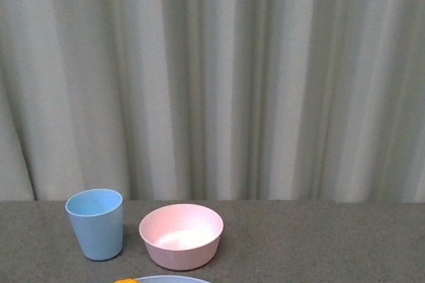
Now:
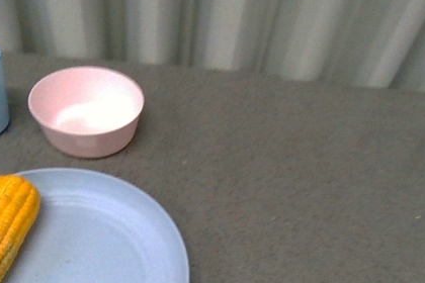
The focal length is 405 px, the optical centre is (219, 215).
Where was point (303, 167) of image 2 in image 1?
[360, 269]
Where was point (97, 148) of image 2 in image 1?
[189, 261]
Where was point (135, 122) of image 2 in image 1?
[217, 240]
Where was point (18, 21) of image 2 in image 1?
[129, 178]
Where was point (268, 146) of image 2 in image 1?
[328, 254]
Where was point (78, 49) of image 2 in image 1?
[171, 194]
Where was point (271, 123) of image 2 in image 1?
[329, 237]
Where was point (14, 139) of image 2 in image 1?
[126, 260]
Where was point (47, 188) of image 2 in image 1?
out of view
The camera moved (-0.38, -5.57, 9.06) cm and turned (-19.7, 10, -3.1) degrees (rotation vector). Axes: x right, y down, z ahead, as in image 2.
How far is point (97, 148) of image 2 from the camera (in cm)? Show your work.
Match in image 1: (189, 261)
Lens distortion: small
With the camera's turn undone = (189, 261) rotated by (19.7, -10, 3.1) degrees = (115, 115)
Parallax in y = 115 - 148 = -33 px
Pixels from centre = 115 - 215 = -100 px
Depth = (focal length × move down - pixels from centre × move ahead) / parallax = (405 × (-5.57) - (-100) × 9.06) / (-33) = (-2255.85 - (-906)) / (-33) = -1349.85 / (-33) = 40.9 cm
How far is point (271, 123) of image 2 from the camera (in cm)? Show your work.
Match in image 1: (329, 237)
Lens distortion: small
With the camera's turn undone = (329, 237) rotated by (19.7, -10, 3.1) degrees = (260, 100)
Parallax in y = 100 - 123 = -23 px
Pixels from centre = 100 - 215 = -115 px
Depth = (focal length × move down - pixels from centre × move ahead) / parallax = (405 × (-5.57) - (-115) × 9.06) / (-23) = (-2255.85 - (-1041.9)) / (-23) = -1213.95 / (-23) = 52.8 cm
